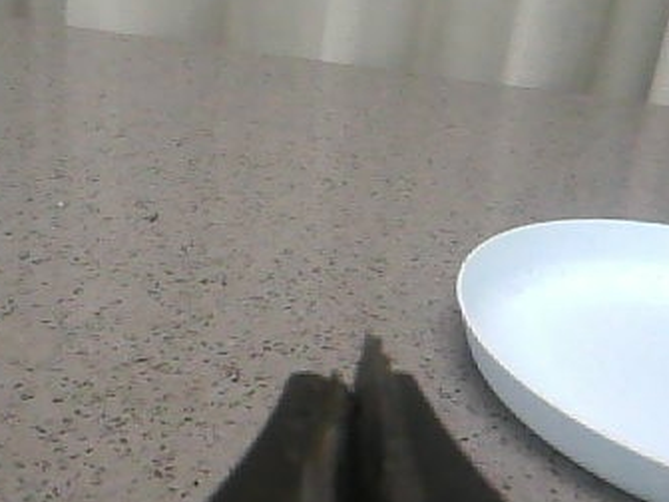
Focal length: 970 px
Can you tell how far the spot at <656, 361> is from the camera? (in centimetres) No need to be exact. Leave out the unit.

34

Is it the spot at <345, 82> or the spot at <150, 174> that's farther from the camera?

spot at <345, 82>

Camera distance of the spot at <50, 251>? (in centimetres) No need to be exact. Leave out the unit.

36

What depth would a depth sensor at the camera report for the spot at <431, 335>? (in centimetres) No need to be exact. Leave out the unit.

34

